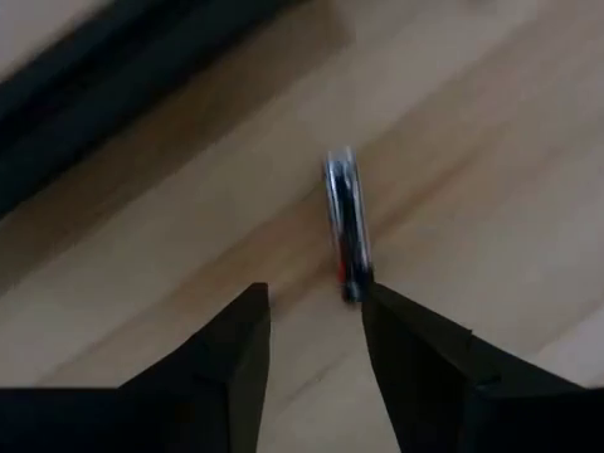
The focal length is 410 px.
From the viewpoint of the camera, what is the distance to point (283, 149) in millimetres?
111

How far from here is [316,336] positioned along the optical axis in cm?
12.4

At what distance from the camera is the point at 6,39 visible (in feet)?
0.271

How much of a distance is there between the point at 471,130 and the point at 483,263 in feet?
0.133

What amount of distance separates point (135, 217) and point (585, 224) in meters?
0.135

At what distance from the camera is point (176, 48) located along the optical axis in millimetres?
87

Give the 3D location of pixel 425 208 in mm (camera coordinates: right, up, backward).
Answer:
(36, 5, -121)

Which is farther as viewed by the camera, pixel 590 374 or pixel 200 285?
pixel 590 374

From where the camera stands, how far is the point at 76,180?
10.4cm

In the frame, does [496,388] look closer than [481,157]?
Yes

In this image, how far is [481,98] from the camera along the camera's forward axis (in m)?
0.117

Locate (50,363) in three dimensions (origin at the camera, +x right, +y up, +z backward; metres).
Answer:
(-0.073, -0.040, -0.113)

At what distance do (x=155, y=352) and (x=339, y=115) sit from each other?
0.086m

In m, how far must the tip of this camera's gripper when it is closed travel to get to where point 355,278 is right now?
0.018

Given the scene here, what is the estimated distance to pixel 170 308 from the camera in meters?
0.115

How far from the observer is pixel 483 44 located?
0.372 feet

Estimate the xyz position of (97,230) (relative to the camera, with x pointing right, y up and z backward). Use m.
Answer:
(-0.056, -0.001, -0.107)

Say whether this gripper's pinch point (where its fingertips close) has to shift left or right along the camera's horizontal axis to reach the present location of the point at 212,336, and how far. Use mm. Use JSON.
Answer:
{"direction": "left", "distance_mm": 20}

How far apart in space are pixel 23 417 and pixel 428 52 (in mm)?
116

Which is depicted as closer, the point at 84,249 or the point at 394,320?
the point at 394,320

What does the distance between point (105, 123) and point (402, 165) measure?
0.078 meters

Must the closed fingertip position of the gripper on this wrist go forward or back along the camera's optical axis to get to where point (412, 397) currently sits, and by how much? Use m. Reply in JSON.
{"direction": "back", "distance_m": 0.032}

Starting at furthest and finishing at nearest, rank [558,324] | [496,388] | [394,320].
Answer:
[558,324] > [394,320] > [496,388]

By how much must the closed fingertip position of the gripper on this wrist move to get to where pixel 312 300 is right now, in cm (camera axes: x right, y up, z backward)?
(-0.1, -0.2, -1.2)

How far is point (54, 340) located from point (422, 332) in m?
0.100

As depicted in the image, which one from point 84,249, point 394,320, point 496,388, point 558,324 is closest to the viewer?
point 496,388

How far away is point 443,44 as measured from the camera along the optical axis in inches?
4.40
